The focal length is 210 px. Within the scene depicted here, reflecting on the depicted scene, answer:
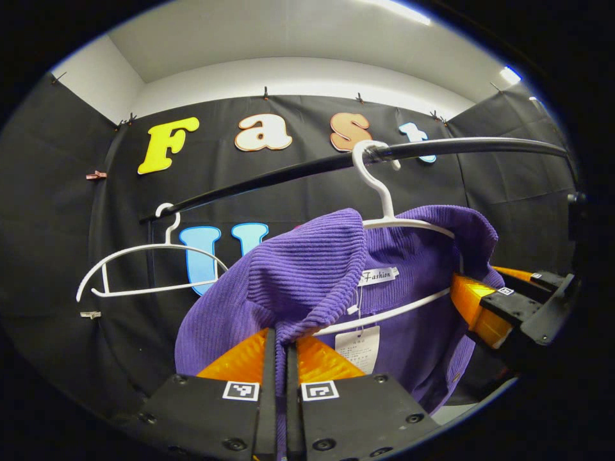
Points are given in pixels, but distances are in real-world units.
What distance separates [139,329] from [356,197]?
1.137 meters

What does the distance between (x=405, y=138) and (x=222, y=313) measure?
3.724ft

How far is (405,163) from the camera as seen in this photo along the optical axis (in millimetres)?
840

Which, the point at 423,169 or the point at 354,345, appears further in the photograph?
the point at 423,169

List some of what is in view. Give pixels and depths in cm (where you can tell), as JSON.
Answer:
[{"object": "purple jacket", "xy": [306, 281], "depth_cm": 12.5}, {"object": "white hanger", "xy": [384, 220]}, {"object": "black rail", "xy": [447, 149]}]

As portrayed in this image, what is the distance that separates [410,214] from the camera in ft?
0.625

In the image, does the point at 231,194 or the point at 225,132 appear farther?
the point at 225,132

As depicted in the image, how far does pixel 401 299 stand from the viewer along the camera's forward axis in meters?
0.193

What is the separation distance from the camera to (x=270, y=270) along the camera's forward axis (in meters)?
0.124

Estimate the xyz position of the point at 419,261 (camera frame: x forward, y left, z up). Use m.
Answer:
(0.205, -0.128, -0.038)

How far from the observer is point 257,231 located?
0.691 metres

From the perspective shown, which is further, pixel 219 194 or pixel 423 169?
pixel 423 169

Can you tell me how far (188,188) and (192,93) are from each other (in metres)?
0.754

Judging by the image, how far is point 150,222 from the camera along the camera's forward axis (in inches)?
14.87

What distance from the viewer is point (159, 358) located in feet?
1.866

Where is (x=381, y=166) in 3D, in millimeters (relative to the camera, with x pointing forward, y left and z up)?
(821, -331, 317)

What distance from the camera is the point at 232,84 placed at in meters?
0.836

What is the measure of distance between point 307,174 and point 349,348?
209mm
